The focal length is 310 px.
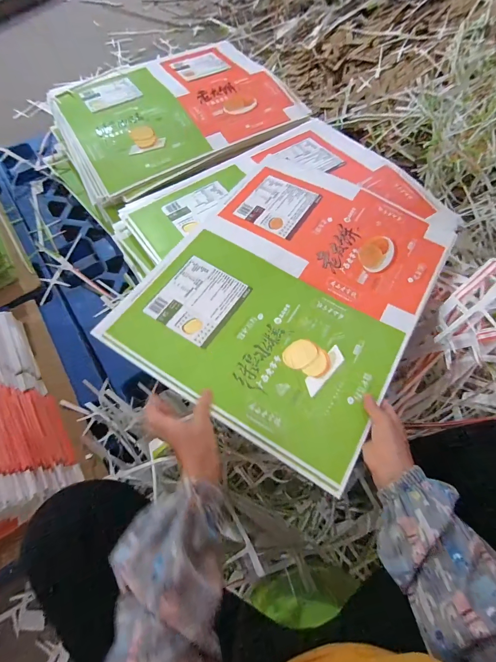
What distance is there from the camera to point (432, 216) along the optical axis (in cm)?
71.4

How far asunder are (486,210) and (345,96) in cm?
74.1

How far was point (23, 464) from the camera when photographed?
518 mm

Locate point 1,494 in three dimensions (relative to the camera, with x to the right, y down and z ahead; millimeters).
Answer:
(-348, 231, 438)

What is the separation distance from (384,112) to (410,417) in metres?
1.207

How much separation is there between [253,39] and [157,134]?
1287mm

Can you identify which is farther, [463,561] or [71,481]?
[71,481]

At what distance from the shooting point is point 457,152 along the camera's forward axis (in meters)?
1.106

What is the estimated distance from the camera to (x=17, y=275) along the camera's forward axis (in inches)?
32.99

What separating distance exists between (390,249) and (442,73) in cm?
98.9

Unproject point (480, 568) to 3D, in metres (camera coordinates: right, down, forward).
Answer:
(0.256, 0.260, 0.341)

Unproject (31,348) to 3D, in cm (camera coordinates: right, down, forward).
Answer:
(-54.7, 4.3, 78.3)

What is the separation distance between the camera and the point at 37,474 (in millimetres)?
543

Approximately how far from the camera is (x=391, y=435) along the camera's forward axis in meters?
0.429

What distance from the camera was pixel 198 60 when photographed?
101.1cm

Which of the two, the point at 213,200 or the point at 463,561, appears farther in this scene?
the point at 213,200

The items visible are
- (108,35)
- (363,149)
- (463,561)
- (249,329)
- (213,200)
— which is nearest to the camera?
(463,561)

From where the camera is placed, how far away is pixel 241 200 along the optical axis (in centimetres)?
72.3

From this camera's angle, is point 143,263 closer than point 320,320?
No

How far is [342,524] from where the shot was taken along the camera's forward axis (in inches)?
29.17

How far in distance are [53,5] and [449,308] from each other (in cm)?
260.0

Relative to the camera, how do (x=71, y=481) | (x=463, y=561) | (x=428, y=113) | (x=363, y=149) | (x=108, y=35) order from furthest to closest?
(x=108, y=35), (x=428, y=113), (x=363, y=149), (x=71, y=481), (x=463, y=561)

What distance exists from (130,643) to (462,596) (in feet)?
1.118
